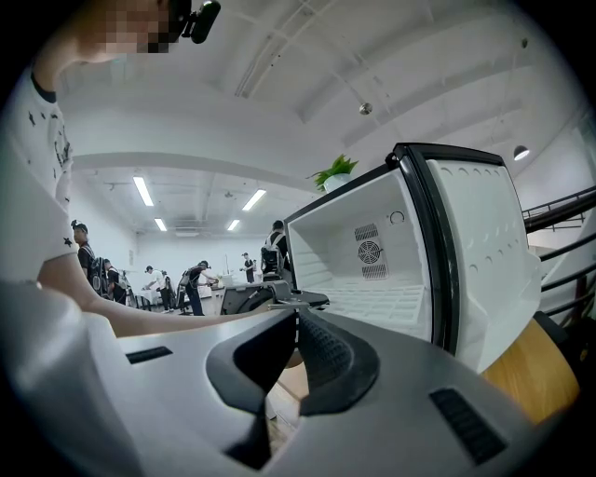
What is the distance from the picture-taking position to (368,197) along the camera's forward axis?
329 mm

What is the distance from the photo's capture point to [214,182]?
2907 mm

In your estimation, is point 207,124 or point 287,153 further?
point 287,153

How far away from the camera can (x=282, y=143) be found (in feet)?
5.85

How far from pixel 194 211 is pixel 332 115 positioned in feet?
14.70

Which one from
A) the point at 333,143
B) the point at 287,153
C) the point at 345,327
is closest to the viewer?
the point at 345,327

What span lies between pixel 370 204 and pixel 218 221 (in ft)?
16.90

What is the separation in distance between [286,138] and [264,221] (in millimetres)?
3329

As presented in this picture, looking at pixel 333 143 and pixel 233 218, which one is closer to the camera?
pixel 333 143

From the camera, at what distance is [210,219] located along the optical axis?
4376 millimetres

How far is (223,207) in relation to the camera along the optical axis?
154.55 inches

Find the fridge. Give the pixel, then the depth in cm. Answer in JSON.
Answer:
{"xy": [372, 251], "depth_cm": 45.6}

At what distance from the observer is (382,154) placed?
9.833ft

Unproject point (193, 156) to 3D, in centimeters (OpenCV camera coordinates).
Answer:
(-97.2, -76.3, 101.3)

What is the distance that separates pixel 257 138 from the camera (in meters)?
1.52

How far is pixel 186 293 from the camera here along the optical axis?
2.27 m

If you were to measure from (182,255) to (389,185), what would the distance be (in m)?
5.46

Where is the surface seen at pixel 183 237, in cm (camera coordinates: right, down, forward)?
(-393.1, -4.2, 406.0)
